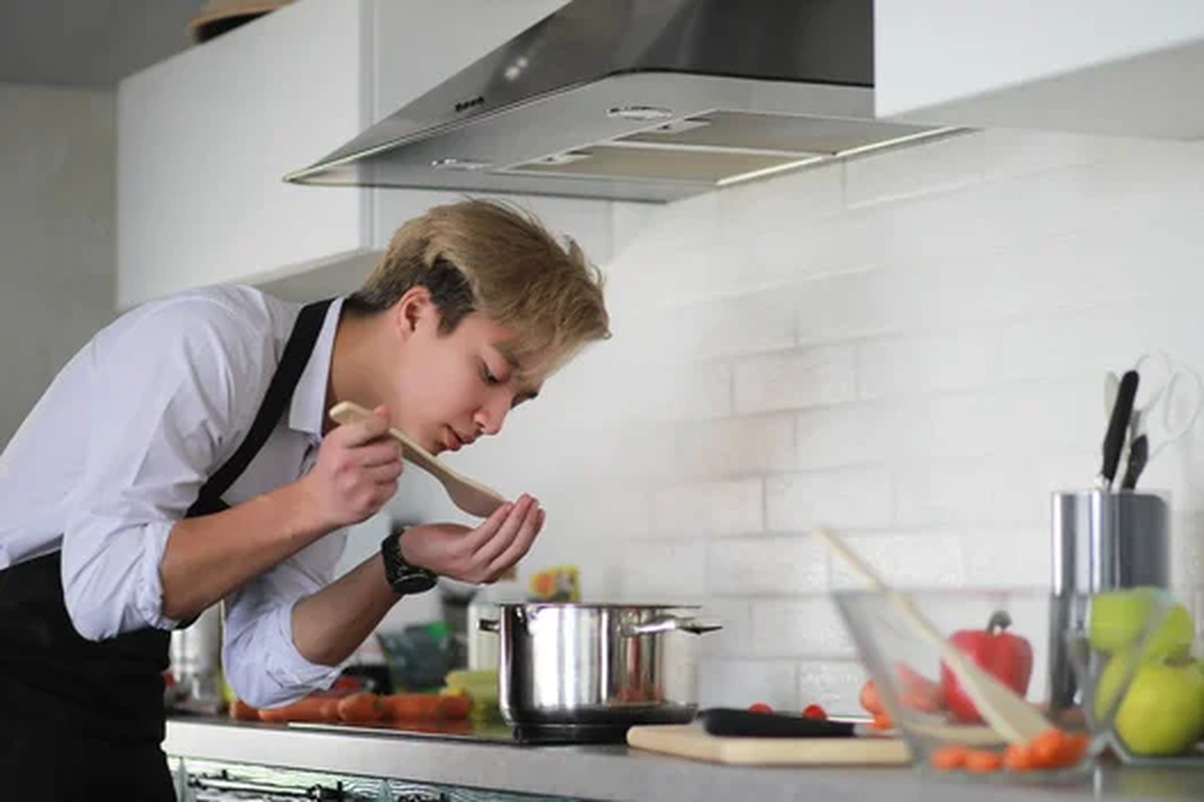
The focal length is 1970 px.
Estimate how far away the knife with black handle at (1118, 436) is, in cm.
243.0
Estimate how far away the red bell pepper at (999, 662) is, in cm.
203.7
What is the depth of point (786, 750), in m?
2.17
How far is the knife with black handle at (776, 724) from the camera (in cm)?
227.9
